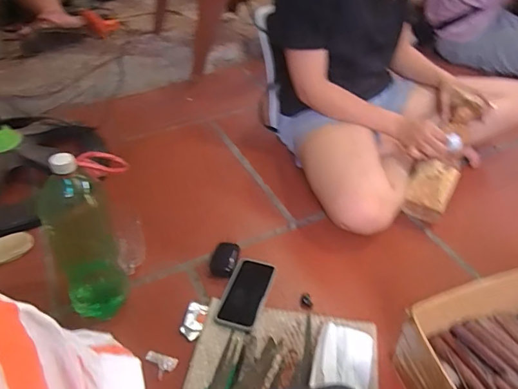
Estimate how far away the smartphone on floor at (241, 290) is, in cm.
85.5
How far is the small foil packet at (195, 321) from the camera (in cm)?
80.3
